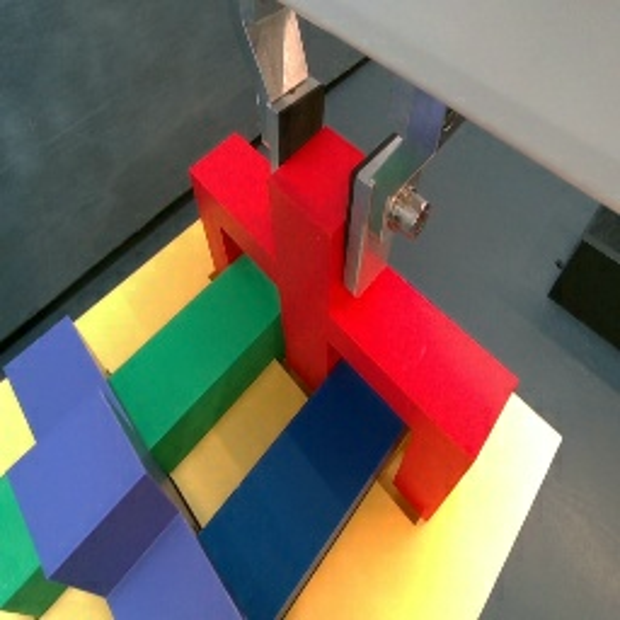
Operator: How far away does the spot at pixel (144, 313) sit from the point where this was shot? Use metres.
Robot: 0.227 m.
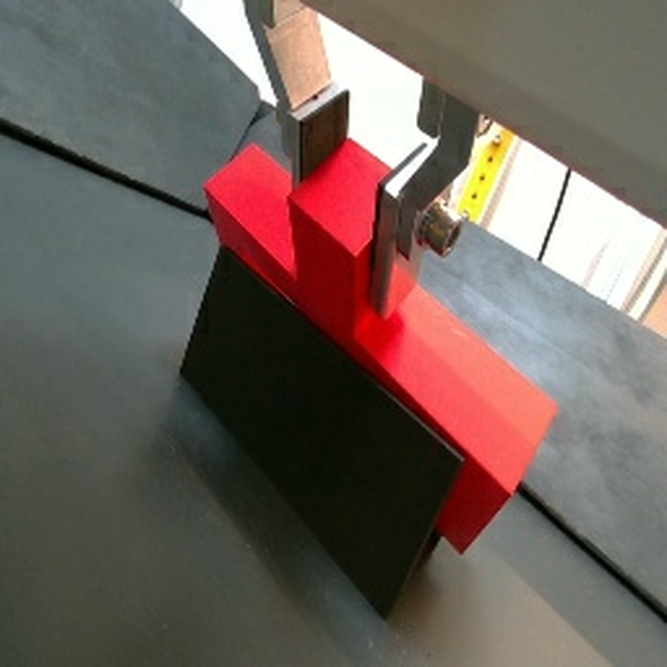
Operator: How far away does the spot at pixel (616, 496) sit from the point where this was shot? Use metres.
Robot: 0.312 m.
